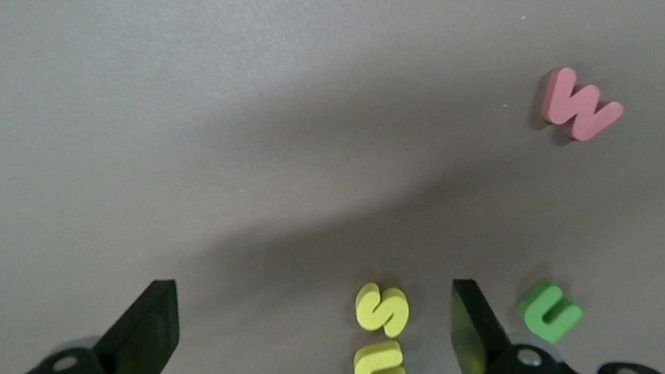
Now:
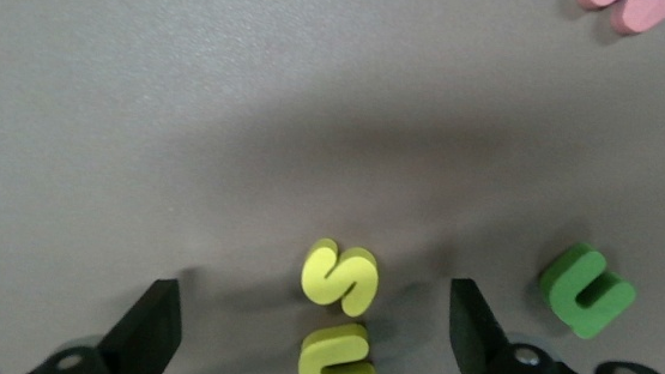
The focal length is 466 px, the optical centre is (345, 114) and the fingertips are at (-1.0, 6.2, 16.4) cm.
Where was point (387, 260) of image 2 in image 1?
[414, 295]
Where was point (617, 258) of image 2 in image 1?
[569, 289]
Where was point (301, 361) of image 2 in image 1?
[355, 368]
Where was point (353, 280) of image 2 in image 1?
[392, 312]
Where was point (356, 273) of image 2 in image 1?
[394, 307]
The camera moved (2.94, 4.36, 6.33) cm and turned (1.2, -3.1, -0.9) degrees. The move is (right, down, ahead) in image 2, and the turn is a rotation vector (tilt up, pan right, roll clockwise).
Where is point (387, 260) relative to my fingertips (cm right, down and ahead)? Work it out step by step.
Same point in image 1: (414, 295)
Lens distortion: small
Corrected for the turn = (414, 295) rotated by (-1.2, 3.1, 0.9) degrees = (438, 309)
Parallax in x = 438 − 387 = 51 px
Pixels from centre = 438 − 345 = 93 px
Depth = (focal length × move right − pixels from centre × move ahead) / parallax = (466 × 2.94 − 93 × 6.33) / 51 = (1370.04 − 588.69) / 51 = 781.35 / 51 = 15.3 cm
Right of the camera = (x − centre x) × depth / focal length = (387 − 345) × 15.3 / 466 = 1.4 cm
Down from the camera = (y − centre y) × depth / focal length = (260 − 114) × 15.3 / 466 = 4.8 cm
Offset = (right, down, depth) − fingertips = (1.4, 4.8, 15.3) − (-1.0, 6.2, 16.4) = (2.4, -1.4, -1.1) cm
Between the fingers? maybe
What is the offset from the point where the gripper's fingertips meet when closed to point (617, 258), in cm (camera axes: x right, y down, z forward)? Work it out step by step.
Same point in image 1: (569, 289)
Lens distortion: small
Corrected for the turn = (569, 289) rotated by (-1.2, 3.1, 0.9) degrees = (600, 309)
Parallax in y = 309 − 258 = 51 px
Pixels from centre = 309 − 114 = 195 px
Depth = (focal length × move down − pixels from centre × move ahead) / parallax = (466 × 4.36 − 195 × 6.33) / 51 = (2031.76 − 1234.35) / 51 = 797.41 / 51 = 15.6 cm
Right of the camera = (x − centre x) × depth / focal length = (617 − 345) × 15.6 / 466 = 9.1 cm
Down from the camera = (y − centre y) × depth / focal length = (258 − 114) × 15.6 / 466 = 4.8 cm
Offset = (right, down, depth) − fingertips = (9.1, 4.8, 15.6) − (-1.0, 6.2, 16.4) = (10.1, -1.4, -0.8) cm
Between the fingers? no
